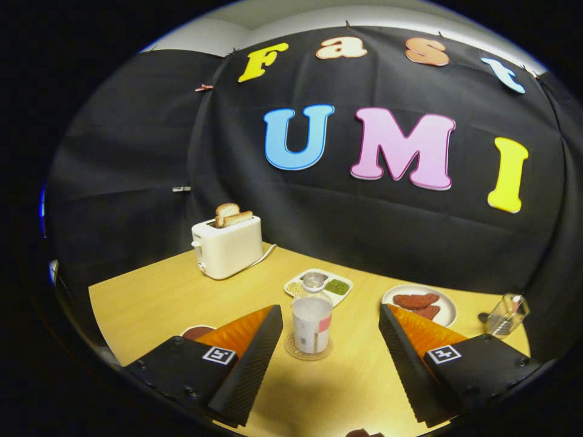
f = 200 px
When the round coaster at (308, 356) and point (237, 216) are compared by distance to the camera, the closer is the round coaster at (308, 356).
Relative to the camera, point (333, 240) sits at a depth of seventy-three centimetres.
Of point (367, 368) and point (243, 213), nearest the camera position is point (367, 368).
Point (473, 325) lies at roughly twenty-five centimetres from the camera.
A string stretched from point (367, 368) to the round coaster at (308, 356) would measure eleven centimetres.
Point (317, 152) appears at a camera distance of sixty-nine centimetres.
